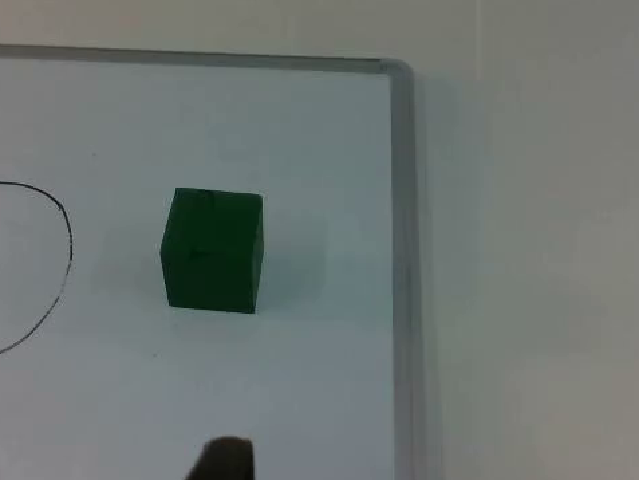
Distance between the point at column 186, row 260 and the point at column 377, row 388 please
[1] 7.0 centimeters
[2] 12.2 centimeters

[2]

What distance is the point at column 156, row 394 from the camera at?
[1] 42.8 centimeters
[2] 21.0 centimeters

[1]

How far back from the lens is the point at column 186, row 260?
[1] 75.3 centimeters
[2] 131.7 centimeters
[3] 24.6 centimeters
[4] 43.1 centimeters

[4]

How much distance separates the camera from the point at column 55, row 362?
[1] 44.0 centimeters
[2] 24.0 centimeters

[1]

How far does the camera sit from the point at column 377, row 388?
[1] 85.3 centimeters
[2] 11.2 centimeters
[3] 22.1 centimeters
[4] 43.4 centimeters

[4]

